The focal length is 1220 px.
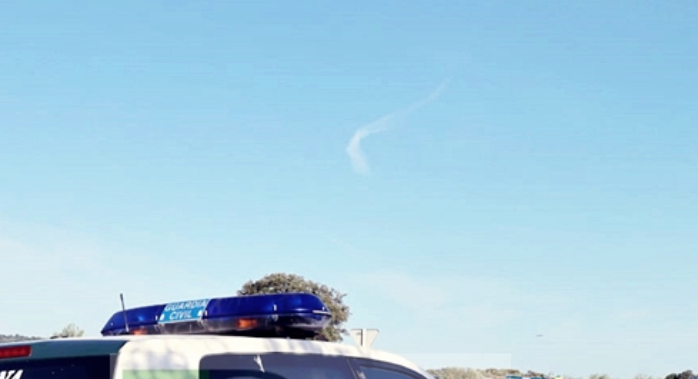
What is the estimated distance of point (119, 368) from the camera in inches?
172

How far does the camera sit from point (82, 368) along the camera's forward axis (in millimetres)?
4446

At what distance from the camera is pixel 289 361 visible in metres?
5.16

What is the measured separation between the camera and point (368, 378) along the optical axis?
5531 millimetres

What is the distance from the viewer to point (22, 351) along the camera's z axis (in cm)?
472

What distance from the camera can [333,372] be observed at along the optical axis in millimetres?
5377

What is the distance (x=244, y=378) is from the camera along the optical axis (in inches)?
193

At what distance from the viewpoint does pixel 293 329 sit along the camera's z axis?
212 inches

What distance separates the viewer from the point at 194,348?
4.69 m
